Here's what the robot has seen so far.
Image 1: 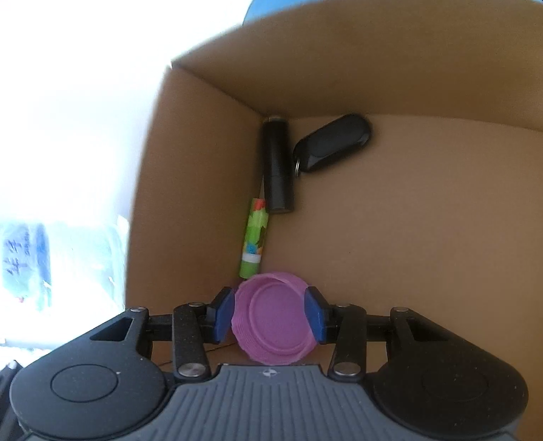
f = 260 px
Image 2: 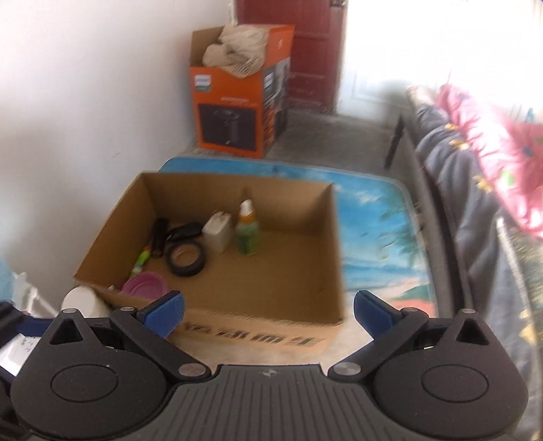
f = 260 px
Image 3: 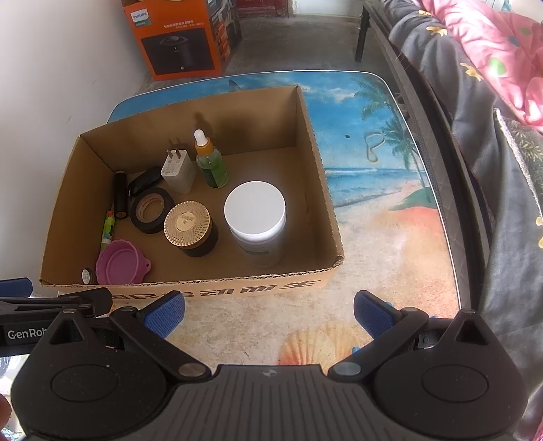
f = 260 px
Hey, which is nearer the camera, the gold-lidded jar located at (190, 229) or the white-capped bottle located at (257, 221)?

the white-capped bottle

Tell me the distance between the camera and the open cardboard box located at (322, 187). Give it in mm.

215 mm

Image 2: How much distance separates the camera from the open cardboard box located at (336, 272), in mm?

271 mm

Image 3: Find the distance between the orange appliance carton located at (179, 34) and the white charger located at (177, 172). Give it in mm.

1072 mm

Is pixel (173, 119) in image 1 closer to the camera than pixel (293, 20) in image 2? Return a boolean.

true

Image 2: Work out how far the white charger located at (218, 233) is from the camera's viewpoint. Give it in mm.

380 mm

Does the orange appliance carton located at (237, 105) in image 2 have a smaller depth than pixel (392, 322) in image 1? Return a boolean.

false

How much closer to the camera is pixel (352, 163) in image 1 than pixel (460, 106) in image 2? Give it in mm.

487 mm

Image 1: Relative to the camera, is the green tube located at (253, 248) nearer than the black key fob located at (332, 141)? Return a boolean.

false

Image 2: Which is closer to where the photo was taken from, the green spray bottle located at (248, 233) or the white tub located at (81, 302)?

the white tub

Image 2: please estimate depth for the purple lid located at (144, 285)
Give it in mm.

350 mm

